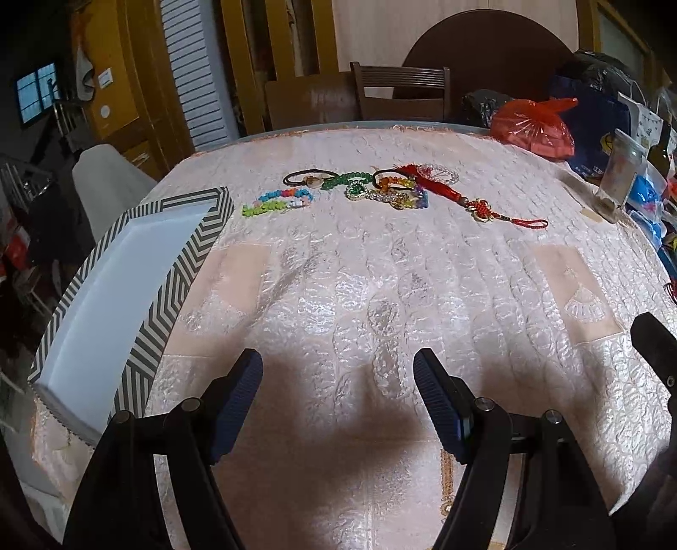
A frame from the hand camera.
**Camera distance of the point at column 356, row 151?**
42 centimeters.

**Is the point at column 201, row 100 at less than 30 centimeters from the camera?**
No.

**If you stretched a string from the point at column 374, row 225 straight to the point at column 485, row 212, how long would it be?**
15 centimeters.

